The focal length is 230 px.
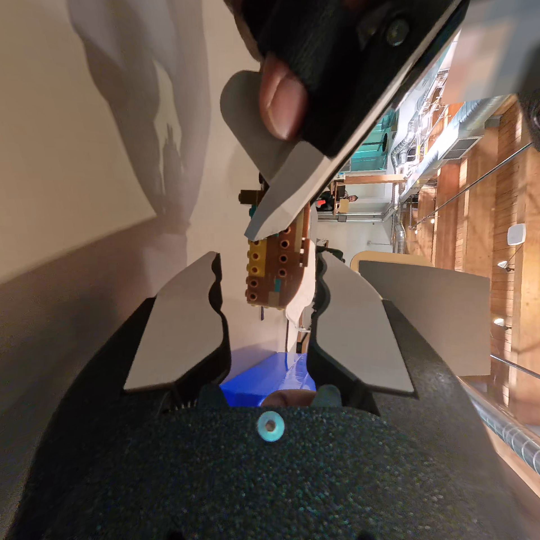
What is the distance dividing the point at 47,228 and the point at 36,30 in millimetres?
64

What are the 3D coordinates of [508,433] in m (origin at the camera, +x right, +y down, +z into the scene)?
(2.336, 1.600, 2.221)

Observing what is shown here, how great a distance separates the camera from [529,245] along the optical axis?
2.694 m

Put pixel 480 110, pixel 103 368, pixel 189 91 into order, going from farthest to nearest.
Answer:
pixel 480 110, pixel 189 91, pixel 103 368

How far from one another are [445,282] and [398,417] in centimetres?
74.3

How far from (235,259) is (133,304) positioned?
0.125 m

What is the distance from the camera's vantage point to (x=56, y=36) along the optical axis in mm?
80

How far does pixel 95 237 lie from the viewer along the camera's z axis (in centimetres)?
9.7

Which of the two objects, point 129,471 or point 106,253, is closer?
point 129,471

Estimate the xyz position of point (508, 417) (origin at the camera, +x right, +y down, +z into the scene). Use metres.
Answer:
(2.493, 1.538, 2.367)

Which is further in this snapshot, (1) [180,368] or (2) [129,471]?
(1) [180,368]

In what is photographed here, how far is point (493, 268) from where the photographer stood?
3.731 m

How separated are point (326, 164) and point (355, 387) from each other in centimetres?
7.8

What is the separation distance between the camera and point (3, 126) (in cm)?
6.9

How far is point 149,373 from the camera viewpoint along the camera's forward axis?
0.063m

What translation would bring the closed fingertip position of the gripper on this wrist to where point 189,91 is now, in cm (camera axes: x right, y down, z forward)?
(-5.3, -10.8, 0.5)

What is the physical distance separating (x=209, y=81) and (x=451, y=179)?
20.527 ft

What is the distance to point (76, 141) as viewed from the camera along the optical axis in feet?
0.287

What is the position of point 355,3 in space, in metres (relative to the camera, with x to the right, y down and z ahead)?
(0.026, -0.081, 0.069)

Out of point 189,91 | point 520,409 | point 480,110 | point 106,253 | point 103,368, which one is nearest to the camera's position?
point 103,368

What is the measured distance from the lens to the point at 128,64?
10.6 cm

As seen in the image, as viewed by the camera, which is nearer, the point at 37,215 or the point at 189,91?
the point at 37,215

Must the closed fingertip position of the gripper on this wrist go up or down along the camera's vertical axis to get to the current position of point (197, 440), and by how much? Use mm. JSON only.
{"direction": "down", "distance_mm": 45}

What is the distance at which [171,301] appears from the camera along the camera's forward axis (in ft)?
0.290

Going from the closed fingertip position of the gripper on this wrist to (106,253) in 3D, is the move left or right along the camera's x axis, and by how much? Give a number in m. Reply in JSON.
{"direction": "left", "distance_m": 0.074}

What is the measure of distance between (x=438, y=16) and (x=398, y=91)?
0.060 m

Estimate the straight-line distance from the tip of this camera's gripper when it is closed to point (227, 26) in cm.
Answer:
20.1
